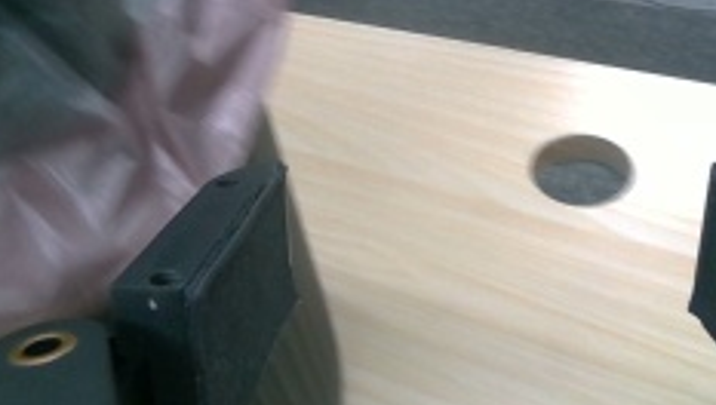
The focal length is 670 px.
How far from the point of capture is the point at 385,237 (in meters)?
0.316

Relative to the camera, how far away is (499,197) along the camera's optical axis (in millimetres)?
318

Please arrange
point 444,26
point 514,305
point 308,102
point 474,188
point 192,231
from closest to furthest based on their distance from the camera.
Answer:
1. point 192,231
2. point 514,305
3. point 474,188
4. point 308,102
5. point 444,26

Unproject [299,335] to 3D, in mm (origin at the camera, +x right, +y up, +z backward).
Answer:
(-17, -39, -205)

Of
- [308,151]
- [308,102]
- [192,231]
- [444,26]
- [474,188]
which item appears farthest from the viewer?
[444,26]

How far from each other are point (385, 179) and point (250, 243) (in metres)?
0.258

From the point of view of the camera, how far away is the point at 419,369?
0.268m

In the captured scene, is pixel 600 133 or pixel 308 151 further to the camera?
pixel 308 151

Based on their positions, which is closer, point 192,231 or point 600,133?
point 192,231

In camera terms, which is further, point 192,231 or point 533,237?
point 533,237

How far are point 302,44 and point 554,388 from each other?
0.280 m

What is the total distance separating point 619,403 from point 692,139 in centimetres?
14.9

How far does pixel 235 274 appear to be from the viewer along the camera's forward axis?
3.15 inches

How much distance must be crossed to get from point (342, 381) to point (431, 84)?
0.622 feet

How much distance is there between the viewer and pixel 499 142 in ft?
1.129

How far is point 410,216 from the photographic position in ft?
1.059

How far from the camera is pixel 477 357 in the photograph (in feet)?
0.872

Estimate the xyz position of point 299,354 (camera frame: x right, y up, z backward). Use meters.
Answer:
(-0.017, -0.045, -0.205)

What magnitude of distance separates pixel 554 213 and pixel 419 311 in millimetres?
80

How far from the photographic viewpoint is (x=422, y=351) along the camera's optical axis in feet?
0.896

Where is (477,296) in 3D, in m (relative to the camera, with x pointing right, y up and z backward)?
(0.052, -0.040, -0.284)

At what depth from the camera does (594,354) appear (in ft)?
0.838

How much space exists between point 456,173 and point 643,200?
92mm
